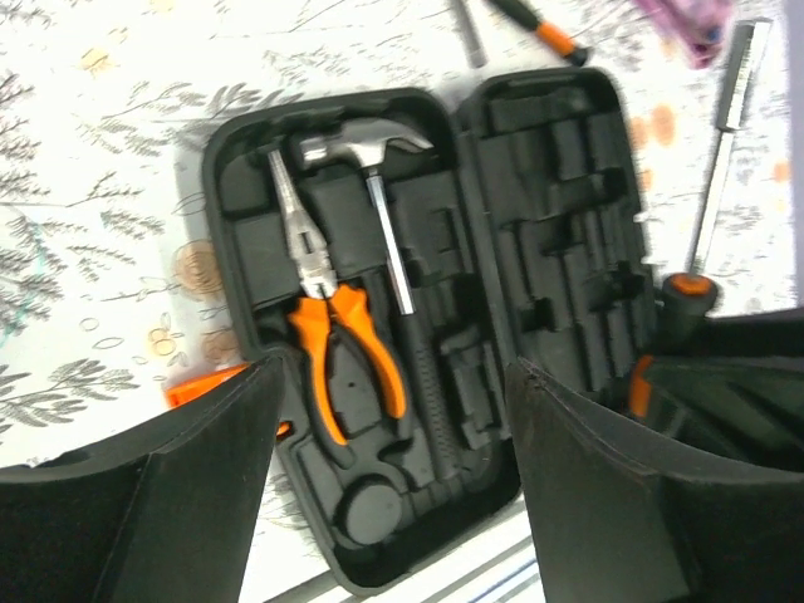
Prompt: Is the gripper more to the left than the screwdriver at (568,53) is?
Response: yes

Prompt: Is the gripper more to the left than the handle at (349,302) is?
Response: no

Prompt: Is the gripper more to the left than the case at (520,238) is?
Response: yes

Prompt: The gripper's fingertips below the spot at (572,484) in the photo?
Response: no

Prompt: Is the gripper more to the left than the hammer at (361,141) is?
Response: no

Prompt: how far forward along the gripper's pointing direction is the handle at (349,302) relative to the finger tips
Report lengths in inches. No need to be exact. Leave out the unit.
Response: 3

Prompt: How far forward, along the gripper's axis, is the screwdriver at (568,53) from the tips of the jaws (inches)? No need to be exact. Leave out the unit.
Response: 11

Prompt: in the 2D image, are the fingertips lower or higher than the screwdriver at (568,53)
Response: lower

